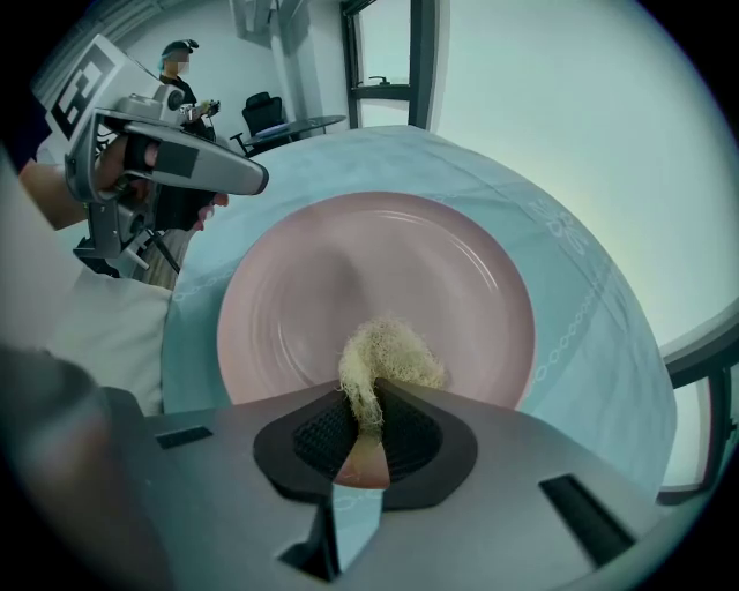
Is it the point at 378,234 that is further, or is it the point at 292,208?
the point at 292,208

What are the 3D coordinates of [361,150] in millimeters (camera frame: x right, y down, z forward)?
(-13, -337, 344)

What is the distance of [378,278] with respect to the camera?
0.163m

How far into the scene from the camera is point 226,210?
0.242 metres

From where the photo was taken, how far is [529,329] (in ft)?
0.345

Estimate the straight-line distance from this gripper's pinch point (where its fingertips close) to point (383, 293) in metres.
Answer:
0.075

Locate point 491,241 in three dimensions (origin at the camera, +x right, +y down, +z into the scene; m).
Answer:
(0.122, -0.051, 0.147)

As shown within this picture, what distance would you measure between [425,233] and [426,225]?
11mm

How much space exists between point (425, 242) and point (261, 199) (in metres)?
0.273

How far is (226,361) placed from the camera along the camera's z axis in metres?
0.099

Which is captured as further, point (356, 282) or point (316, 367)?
point (356, 282)

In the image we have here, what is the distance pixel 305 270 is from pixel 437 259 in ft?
0.436

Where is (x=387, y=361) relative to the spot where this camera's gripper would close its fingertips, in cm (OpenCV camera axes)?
(2.1, -0.5, 1.2)

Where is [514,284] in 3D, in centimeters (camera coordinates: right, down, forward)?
(13.0, -0.8, 12.8)

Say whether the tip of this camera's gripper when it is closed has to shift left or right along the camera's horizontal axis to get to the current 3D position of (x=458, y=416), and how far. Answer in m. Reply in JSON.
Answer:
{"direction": "right", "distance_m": 0.043}

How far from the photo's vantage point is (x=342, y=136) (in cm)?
42.2

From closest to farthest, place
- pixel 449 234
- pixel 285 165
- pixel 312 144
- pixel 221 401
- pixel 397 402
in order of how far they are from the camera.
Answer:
pixel 397 402, pixel 221 401, pixel 449 234, pixel 285 165, pixel 312 144

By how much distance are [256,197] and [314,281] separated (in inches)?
9.03

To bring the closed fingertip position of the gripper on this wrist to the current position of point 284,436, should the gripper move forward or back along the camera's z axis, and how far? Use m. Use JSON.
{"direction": "back", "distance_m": 0.060}

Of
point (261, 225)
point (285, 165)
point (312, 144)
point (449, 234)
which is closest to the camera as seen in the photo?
point (449, 234)

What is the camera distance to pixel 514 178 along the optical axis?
1.016 ft

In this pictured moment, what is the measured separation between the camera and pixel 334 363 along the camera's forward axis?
4.87 inches

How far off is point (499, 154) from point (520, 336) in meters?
0.910

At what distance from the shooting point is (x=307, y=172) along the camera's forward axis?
28.7 cm

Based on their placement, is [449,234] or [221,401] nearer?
[221,401]

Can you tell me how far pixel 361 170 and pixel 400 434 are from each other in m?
0.368

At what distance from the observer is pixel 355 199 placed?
0.189 m
